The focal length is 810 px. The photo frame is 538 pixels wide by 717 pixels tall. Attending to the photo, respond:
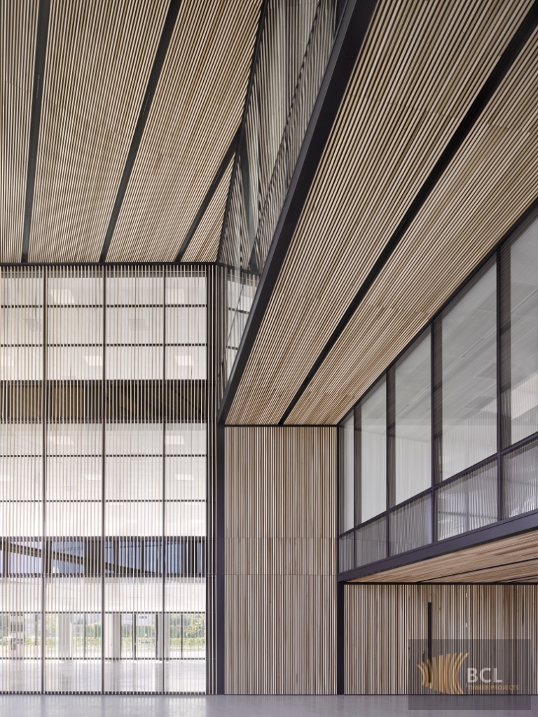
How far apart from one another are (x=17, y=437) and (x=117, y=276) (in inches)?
196

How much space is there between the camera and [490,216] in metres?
9.84

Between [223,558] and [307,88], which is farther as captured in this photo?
[223,558]

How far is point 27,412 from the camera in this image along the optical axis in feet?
70.0

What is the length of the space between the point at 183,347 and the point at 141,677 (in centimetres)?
829

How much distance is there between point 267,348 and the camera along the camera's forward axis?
48.6 feet

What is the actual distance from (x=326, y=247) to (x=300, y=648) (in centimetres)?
1232

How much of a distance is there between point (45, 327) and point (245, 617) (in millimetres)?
9101

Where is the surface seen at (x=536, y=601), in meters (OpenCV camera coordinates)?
(6.31, 5.73, 19.20)

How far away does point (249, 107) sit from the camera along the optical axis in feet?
47.8

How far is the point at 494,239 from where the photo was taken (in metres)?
10.6

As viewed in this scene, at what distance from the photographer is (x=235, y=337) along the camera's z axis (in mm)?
17875

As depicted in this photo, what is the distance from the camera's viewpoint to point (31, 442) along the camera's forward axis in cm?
2114

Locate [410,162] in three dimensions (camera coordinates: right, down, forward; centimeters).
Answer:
(149, -206, 856)

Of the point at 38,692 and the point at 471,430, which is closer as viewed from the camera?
the point at 471,430

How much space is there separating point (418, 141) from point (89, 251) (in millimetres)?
14346

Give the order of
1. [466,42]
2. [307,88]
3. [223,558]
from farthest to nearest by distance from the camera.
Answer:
1. [223,558]
2. [307,88]
3. [466,42]

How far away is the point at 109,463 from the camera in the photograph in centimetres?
2102

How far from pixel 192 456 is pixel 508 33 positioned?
15859mm

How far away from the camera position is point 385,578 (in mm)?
18031

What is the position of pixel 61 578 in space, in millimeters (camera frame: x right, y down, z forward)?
(-5202, 5500, 20359)

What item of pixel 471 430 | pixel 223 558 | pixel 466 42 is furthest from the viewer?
pixel 223 558

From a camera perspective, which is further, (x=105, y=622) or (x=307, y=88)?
(x=105, y=622)
